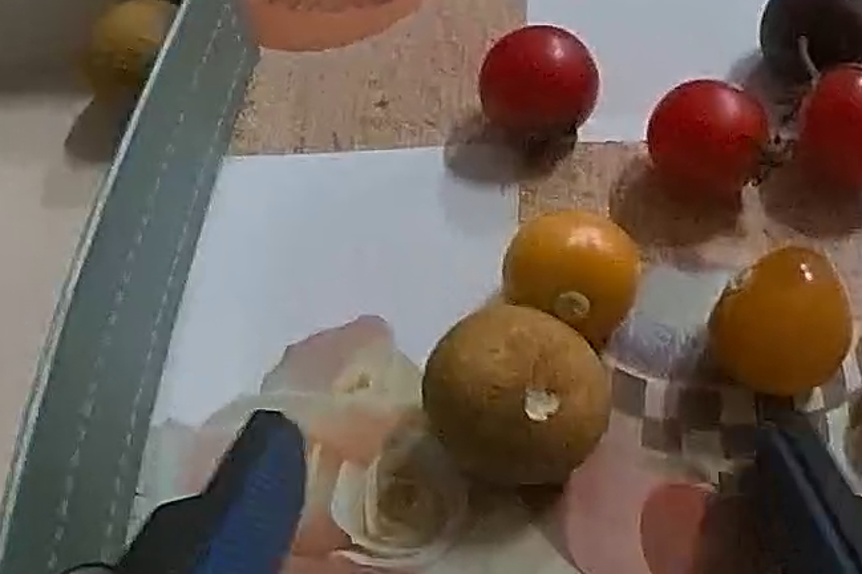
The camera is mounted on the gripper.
**what is distance between the brownish-yellow round fruit at [517, 396] and the yellow tomato at [569, 265]
In inches, please. Digits only.**
1.0

**Let me know whether the brownish-yellow round fruit at [517, 396] exceeds 0.5 in in width.**
yes

**Where along the depth axis is the brownish-yellow round fruit at [517, 396], counting from the camera, in inches? Digits only.**
4.2

